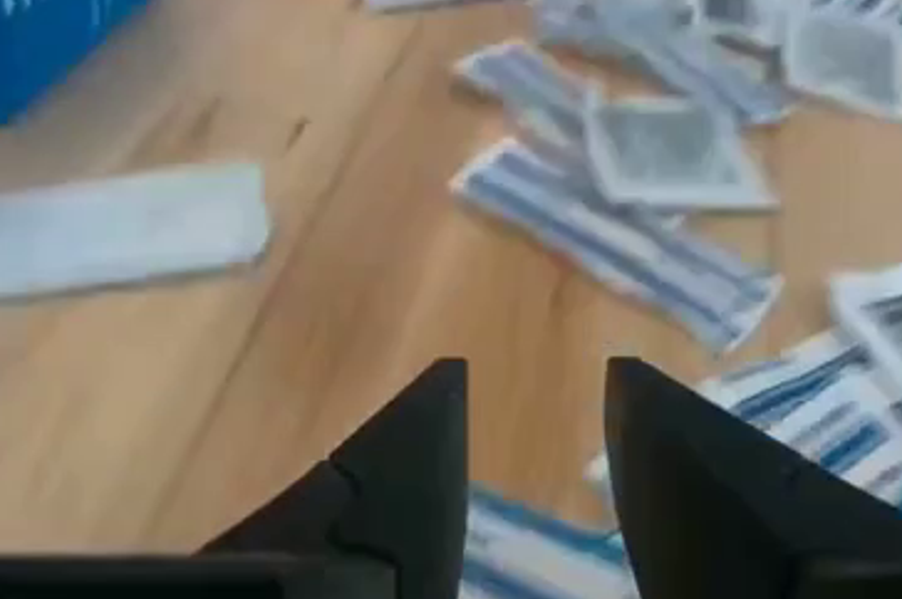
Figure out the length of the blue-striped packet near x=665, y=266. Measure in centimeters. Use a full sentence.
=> The longest measurement of the blue-striped packet near x=665, y=266 is around 9.1 centimetres.
